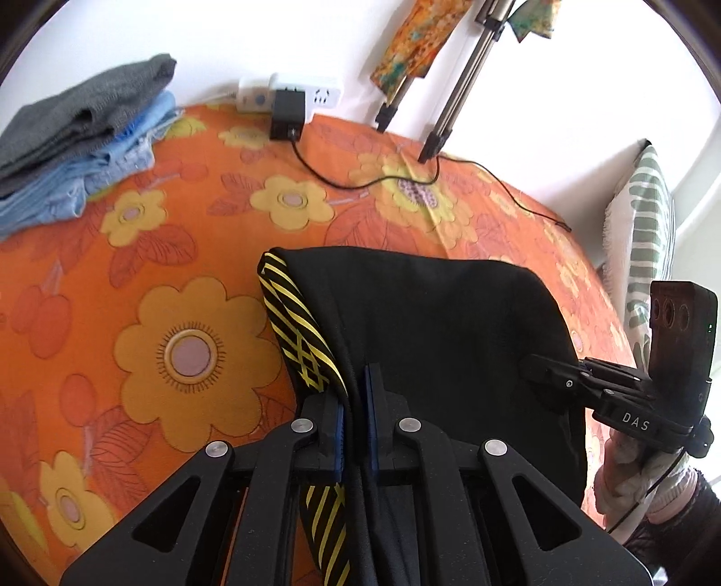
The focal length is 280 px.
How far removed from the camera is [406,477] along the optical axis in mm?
65

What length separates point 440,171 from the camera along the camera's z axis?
37.7 centimetres

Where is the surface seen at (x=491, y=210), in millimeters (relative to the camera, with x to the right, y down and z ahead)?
(207, -135, 371)

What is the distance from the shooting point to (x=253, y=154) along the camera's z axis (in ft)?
0.82

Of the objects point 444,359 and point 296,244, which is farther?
point 296,244

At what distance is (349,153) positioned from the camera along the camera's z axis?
0.31 m

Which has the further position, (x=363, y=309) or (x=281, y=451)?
(x=363, y=309)

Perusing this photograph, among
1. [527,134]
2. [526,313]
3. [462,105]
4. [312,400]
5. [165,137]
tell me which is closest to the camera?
[312,400]

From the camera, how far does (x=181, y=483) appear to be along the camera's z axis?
4.9 cm

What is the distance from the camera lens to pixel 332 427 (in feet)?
0.26

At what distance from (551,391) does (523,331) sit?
52 mm

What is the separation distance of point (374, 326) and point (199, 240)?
5.39 inches

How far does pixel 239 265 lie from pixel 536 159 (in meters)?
0.61

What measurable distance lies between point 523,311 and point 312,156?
26.1 cm

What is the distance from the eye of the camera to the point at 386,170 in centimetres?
31.3

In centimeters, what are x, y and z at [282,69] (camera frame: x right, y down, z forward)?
(-10.4, -32.6, 28.2)

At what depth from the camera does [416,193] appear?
12.10 inches

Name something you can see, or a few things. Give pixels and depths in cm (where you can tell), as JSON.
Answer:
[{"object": "black adapter", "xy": [288, 108], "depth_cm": 24.7}, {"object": "black pants", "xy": [432, 325], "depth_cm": 17.0}, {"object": "striped pillow", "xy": [644, 244]}, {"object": "yellow-striped side band", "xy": [297, 334]}]
